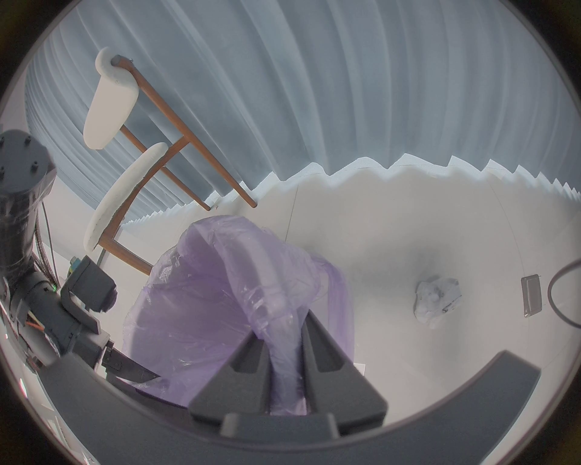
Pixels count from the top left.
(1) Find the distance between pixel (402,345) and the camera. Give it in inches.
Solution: 10.0 inches from the camera.
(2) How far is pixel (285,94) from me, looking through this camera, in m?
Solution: The camera is 0.381 meters from pixel (285,94).
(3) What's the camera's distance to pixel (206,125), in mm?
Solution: It's about 445 millimeters away.
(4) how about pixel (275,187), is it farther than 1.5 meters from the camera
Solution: No.
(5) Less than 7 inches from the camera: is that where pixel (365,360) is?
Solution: No.
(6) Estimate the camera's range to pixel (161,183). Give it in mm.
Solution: The depth is 762 millimeters.
